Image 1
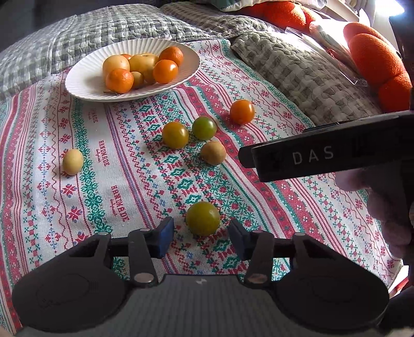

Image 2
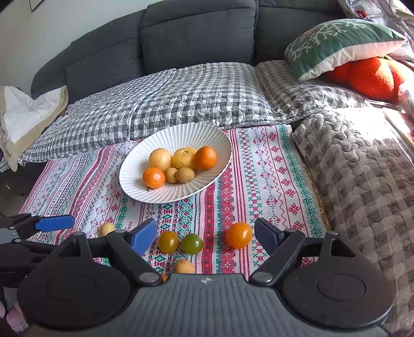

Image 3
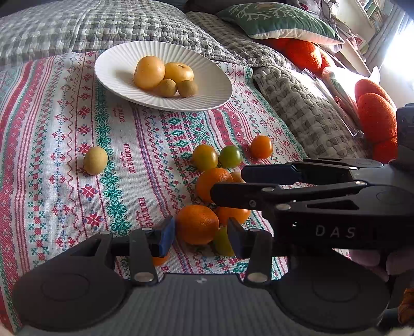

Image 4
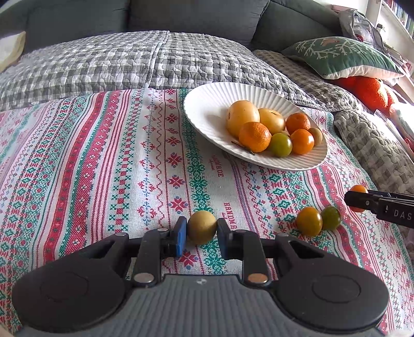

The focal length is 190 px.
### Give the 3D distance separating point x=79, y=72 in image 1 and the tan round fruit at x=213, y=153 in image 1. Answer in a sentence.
It comes to 256 millimetres.

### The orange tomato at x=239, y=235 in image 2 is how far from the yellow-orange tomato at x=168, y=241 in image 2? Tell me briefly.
Roughly 92 millimetres in a straight line.

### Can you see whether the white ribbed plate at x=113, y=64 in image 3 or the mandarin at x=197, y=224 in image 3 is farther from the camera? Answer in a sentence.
The white ribbed plate is the farther one.

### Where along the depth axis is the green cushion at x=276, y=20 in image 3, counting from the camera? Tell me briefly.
Close to 397 millimetres.

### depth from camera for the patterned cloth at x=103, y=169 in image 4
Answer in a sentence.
It's about 189 millimetres away.

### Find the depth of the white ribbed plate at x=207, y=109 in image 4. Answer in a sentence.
I'd say 261 millimetres.

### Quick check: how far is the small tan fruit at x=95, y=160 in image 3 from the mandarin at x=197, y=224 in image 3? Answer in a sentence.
My estimate is 112 millimetres.

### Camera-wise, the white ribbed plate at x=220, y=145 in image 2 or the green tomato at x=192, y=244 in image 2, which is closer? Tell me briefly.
The green tomato, by the look of it.

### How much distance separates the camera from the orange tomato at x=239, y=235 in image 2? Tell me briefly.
Looks like 226 millimetres.

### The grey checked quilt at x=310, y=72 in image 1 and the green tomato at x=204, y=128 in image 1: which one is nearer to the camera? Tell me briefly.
The green tomato.

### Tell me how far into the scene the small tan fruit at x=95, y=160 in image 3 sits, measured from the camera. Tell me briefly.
Somewhere near 163 millimetres.

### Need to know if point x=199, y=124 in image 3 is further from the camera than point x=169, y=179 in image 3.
Yes

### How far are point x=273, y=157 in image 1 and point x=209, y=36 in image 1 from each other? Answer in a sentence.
I get 389 millimetres.

